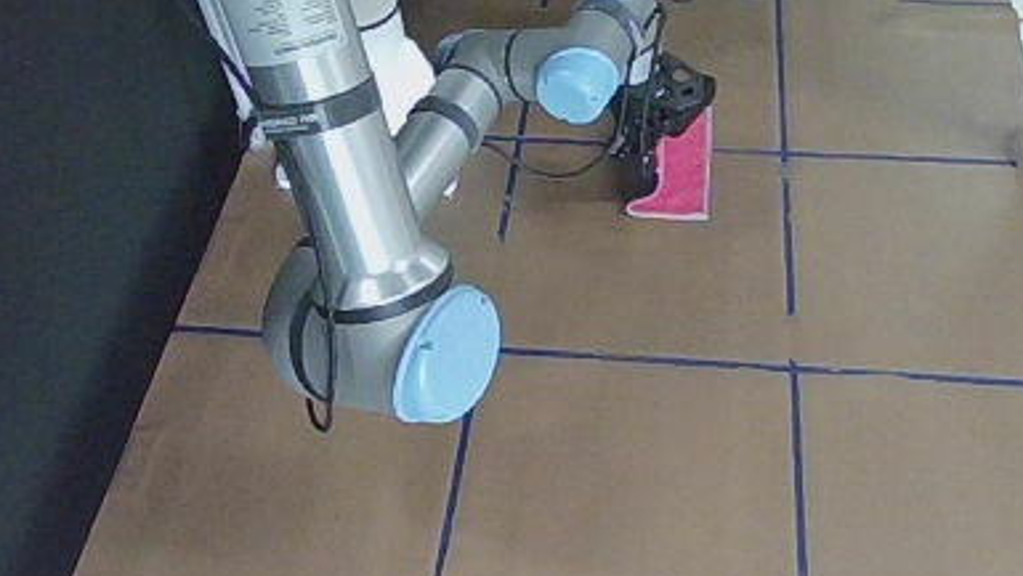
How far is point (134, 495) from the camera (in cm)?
112.8
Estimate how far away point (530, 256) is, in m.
1.345
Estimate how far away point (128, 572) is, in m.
1.075
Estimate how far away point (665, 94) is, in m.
1.140
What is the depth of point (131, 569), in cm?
107.7
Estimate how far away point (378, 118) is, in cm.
72.1
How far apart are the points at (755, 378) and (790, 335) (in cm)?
8.6
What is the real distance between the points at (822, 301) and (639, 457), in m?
0.347
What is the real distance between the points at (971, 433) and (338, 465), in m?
0.756
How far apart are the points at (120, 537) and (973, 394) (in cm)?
101.8
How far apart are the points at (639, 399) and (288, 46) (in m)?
0.649
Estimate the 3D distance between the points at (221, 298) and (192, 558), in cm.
37.5
